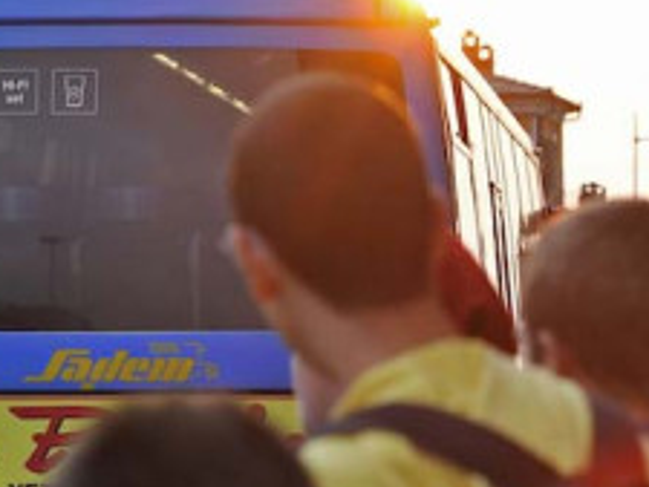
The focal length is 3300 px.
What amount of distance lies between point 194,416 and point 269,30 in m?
9.30

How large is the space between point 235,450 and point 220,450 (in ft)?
0.04

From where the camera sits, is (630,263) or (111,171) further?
(111,171)

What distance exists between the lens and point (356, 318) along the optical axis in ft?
11.2

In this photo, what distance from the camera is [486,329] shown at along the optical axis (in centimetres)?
537

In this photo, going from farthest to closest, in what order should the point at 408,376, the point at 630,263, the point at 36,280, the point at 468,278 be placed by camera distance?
the point at 36,280, the point at 468,278, the point at 630,263, the point at 408,376

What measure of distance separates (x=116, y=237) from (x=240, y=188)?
830cm

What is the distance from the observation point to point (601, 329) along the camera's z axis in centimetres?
428

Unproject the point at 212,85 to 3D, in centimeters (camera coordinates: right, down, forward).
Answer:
(-40, -56, 1178)

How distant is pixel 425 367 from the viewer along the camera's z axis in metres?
3.38

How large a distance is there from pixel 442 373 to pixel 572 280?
945 millimetres

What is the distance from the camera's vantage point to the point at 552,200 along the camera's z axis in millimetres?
27193

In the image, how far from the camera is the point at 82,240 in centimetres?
1171

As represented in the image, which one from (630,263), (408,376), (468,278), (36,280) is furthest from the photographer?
(36,280)

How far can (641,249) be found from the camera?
170 inches

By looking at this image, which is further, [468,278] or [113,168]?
[113,168]

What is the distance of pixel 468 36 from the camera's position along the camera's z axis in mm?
17663

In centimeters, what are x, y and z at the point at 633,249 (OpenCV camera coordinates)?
(40, 1, 430)

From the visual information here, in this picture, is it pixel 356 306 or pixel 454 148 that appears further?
pixel 454 148

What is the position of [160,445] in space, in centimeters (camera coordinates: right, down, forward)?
(-13, 16, 258)

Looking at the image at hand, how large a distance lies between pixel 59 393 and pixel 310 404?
314 inches

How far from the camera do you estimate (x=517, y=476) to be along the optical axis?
130 inches

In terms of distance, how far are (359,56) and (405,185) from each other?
837 cm
